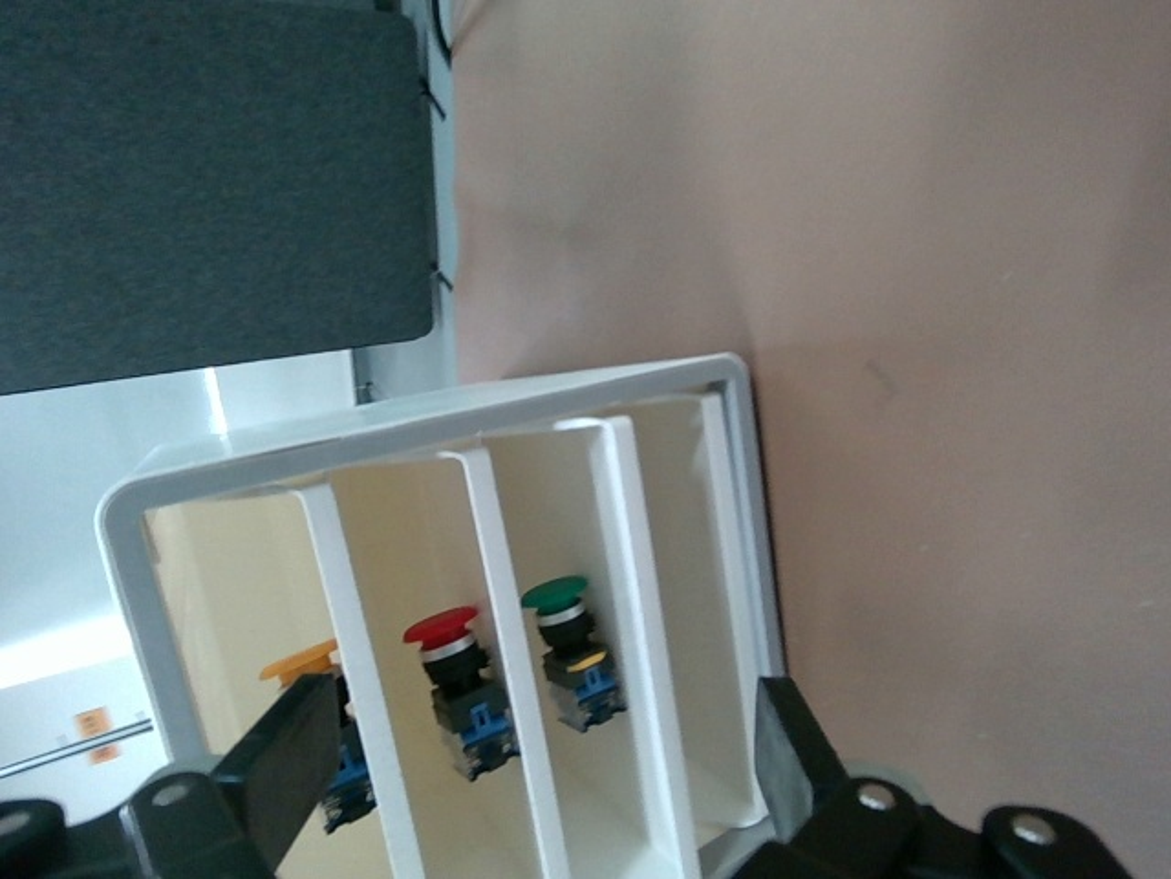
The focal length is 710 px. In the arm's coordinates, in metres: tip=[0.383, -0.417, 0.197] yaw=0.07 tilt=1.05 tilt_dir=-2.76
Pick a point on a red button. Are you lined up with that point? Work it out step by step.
Red button: at (440, 632)
Going straight down, the gripper lands at: (1029, 505)
Error right in the picture ≈ -0.167 m
Error up in the picture ≈ -0.086 m
Picture right, in the arm's axes = (cos(yaw), sin(yaw)) = (cos(0.07), sin(0.07)) = (0.998, 0.070)
Picture up, in the arm's axes = (-sin(yaw), cos(yaw)) = (-0.070, 0.998)
Move = error right · picture right + error up · picture up = -0.167 · (0.998, 0.070) + (-0.086) · (-0.070, 0.998) = (-0.161, -0.098) m
Target = tip + move = (0.383, -0.417) + (-0.161, -0.098) = (0.222, -0.515) m
Length of the move = √((-0.161)² + (-0.098)²) = 0.188 m
Lined up (within 0.02 m)? 0.188 ≥ 0.02, so no
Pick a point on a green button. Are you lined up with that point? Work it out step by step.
Green button: at (555, 596)
Going straight down, the gripper lands at: (1029, 505)
Error right in the picture ≈ -0.174 m
Error up in the picture ≈ -0.092 m
Picture right, in the arm's axes = (cos(yaw), sin(yaw)) = (cos(0.07), sin(0.07)) = (0.998, 0.070)
Picture up, in the arm's axes = (-sin(yaw), cos(yaw)) = (-0.070, 0.998)
Move = error right · picture right + error up · picture up = -0.174 · (0.998, 0.070) + (-0.092) · (-0.070, 0.998) = (-0.167, -0.104) m
Target = tip + move = (0.383, -0.417) + (-0.167, -0.104) = (0.216, -0.521) m
Length of the move = √((-0.167)² + (-0.104)²) = 0.197 m
Lined up (within 0.02 m)? 0.197 ≥ 0.02, so no
